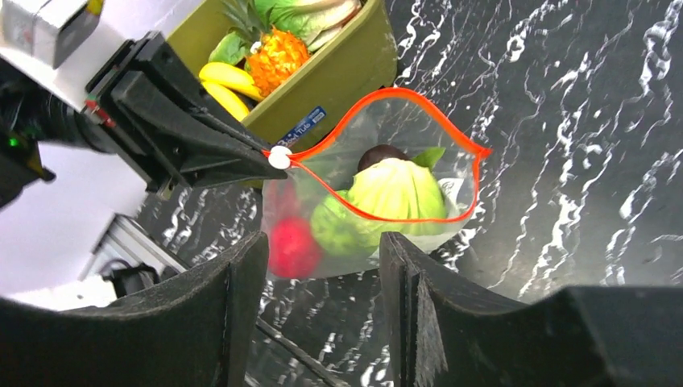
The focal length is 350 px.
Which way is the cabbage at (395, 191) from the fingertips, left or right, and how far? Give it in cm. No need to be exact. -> Around 6 centimeters right.
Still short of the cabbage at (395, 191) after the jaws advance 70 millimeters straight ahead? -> yes
